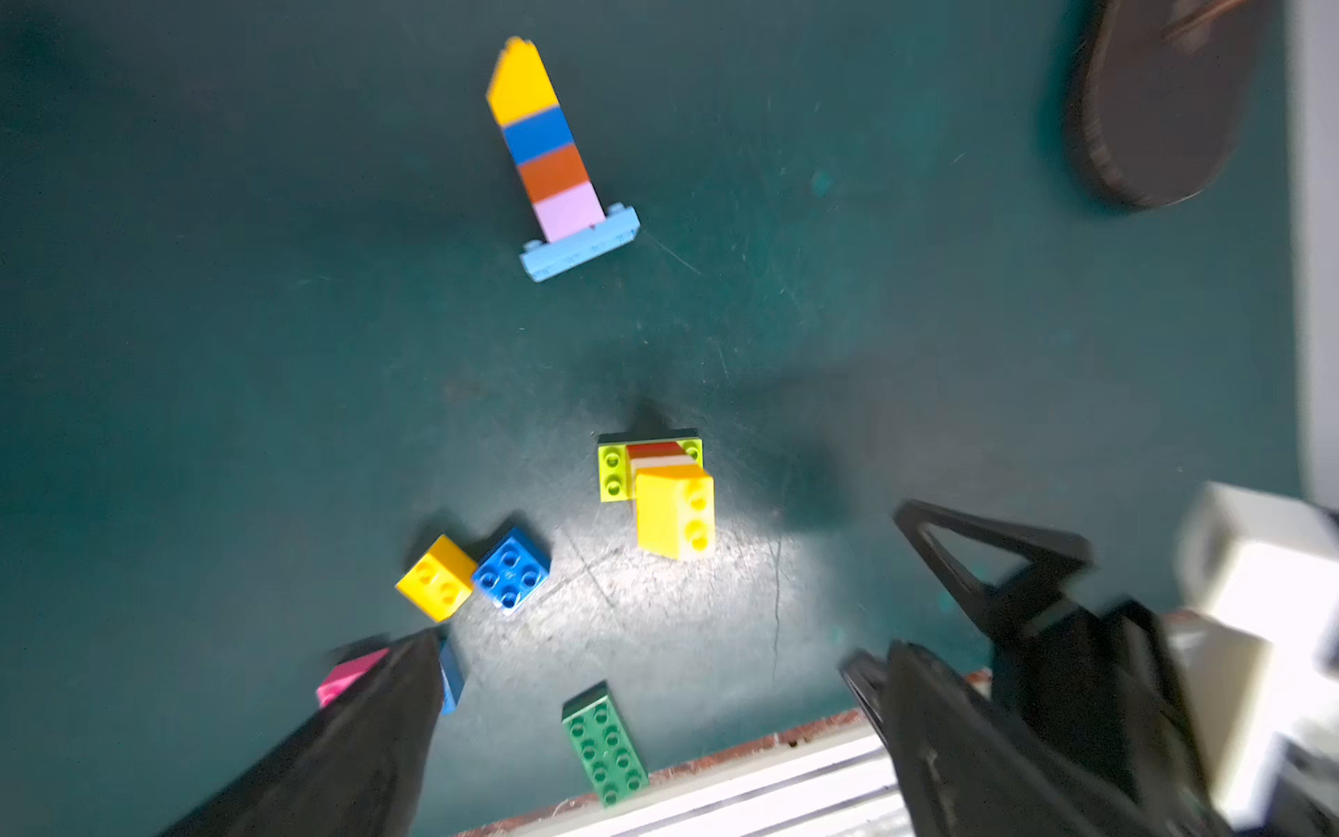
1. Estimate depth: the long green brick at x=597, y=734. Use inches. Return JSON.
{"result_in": 12}
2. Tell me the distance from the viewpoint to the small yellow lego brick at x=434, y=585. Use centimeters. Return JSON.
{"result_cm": 26}
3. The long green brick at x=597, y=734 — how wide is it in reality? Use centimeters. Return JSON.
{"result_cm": 3}
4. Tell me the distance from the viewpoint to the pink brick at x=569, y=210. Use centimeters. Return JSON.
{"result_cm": 25}
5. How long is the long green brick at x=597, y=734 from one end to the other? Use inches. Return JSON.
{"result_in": 3}
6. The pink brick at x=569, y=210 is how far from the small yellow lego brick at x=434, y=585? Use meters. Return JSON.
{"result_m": 0.20}
